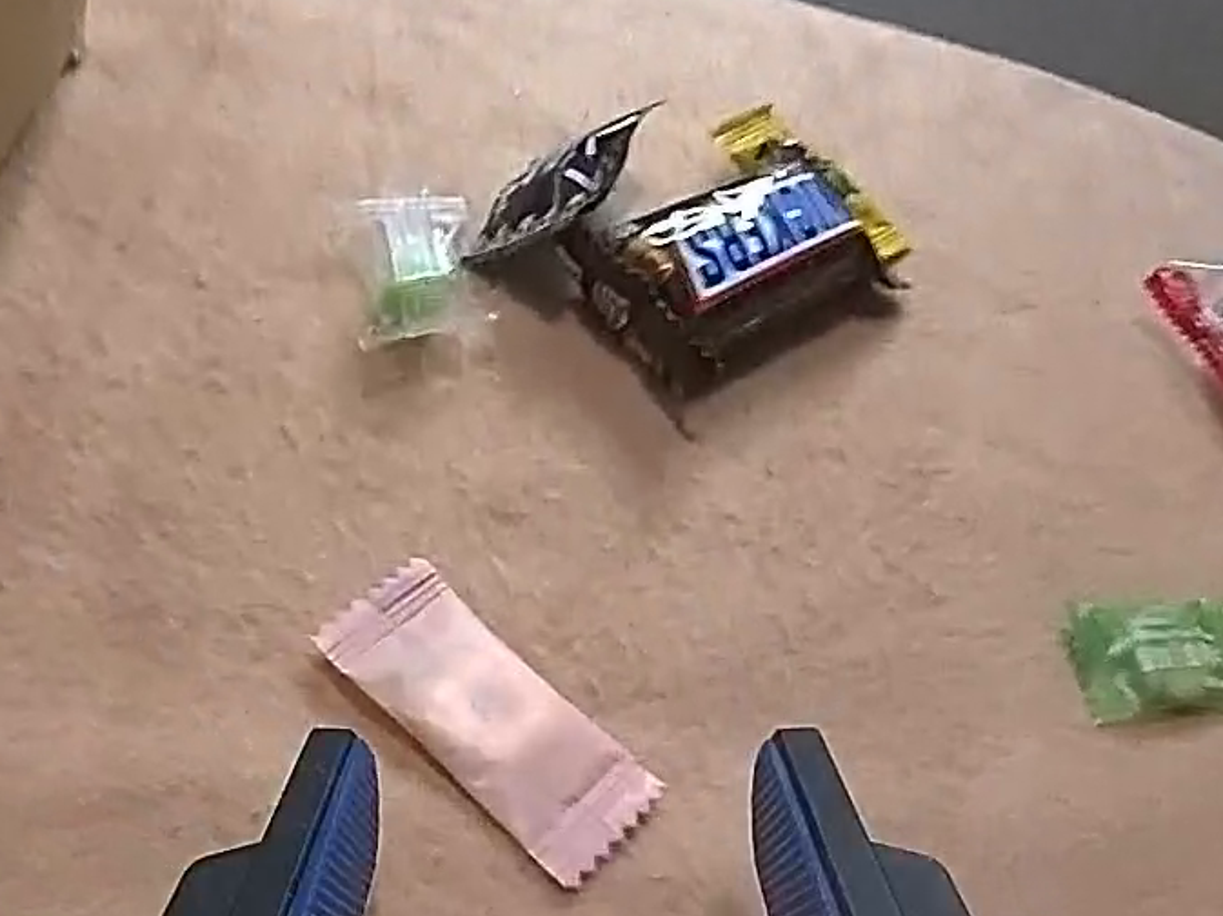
Input: Please, the length of the pink sachet at (409, 646)? [millimeters]
Output: Best guess, 50 millimetres.
